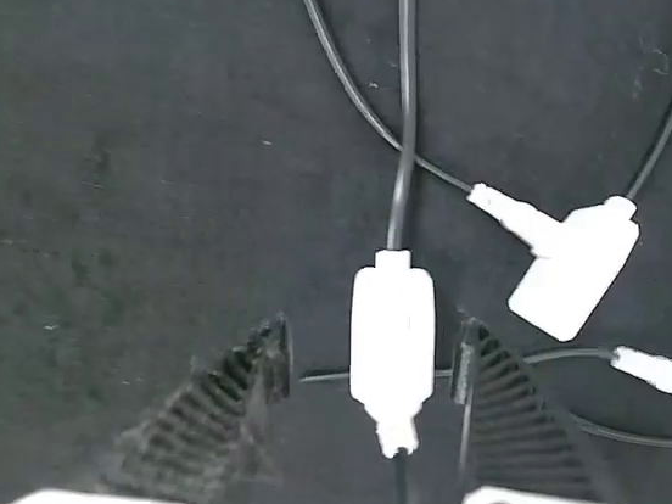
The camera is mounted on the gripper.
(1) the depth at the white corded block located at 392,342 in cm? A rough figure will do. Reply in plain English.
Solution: The camera is 18 cm from the white corded block located at 392,342.
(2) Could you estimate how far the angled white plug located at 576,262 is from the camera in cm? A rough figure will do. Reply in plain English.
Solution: Depth: 20 cm.
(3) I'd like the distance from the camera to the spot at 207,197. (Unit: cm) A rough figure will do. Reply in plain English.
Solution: Around 22 cm.
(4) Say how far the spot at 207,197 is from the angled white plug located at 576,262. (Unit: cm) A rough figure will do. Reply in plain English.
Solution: It's about 14 cm.
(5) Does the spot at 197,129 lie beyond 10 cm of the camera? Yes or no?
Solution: yes
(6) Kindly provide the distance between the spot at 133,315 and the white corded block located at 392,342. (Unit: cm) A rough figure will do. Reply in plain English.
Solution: Best guess: 11 cm.
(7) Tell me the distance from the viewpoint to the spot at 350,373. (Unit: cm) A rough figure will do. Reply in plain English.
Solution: Roughly 23 cm.
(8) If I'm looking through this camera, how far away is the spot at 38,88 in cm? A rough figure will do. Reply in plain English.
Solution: It's 21 cm away.
